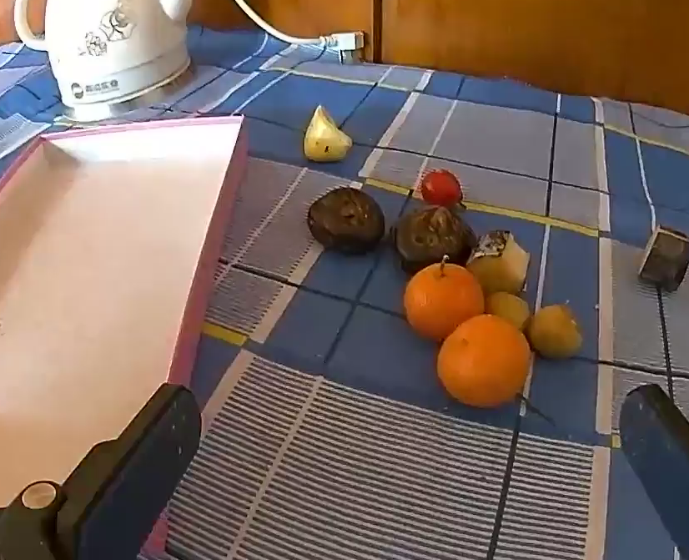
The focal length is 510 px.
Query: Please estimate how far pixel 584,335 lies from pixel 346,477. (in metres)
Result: around 0.146 metres
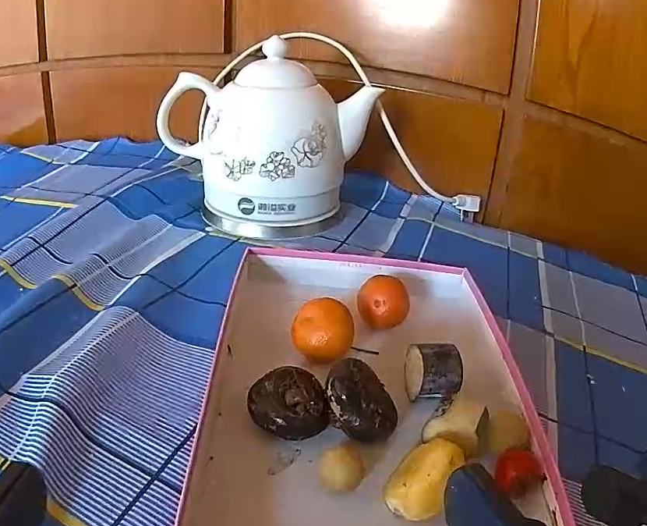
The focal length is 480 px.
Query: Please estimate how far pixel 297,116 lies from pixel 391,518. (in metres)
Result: around 0.353 metres
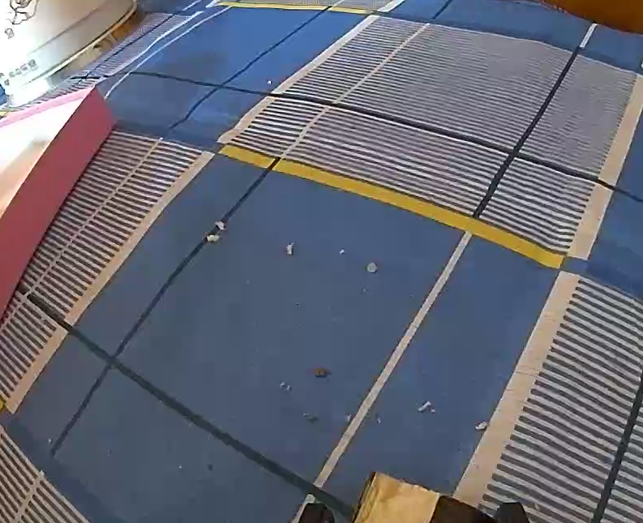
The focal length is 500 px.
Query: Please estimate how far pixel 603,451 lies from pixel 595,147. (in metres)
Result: around 0.138 metres
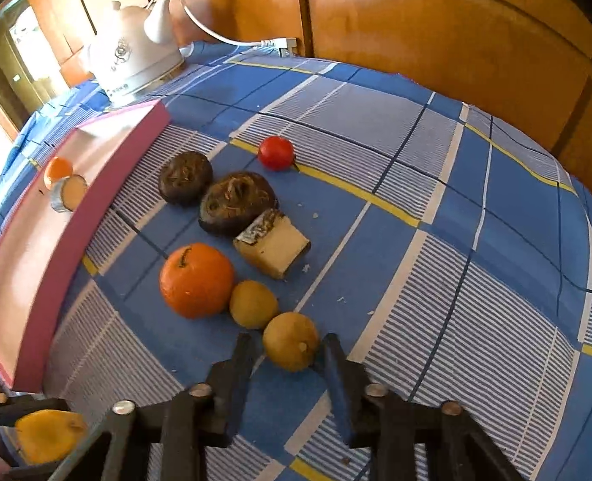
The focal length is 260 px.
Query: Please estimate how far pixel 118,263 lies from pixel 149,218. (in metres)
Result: around 0.042 metres
